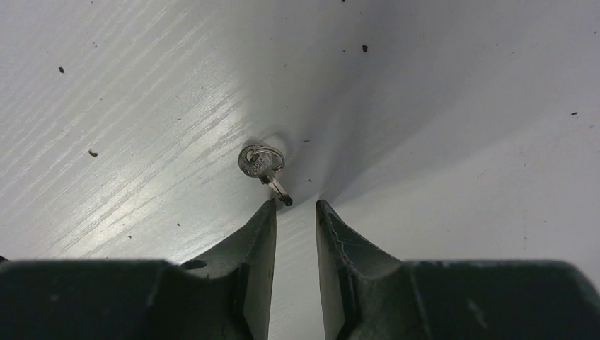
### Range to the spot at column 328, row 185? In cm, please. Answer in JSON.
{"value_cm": 14.7}

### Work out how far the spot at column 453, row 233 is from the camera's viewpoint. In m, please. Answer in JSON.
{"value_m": 0.166}

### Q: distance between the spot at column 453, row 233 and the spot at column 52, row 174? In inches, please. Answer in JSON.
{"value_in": 7.9}

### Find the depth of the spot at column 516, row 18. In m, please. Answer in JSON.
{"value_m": 0.111}

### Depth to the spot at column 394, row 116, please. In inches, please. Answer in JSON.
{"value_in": 5.1}

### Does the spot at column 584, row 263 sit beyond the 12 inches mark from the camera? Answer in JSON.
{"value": false}

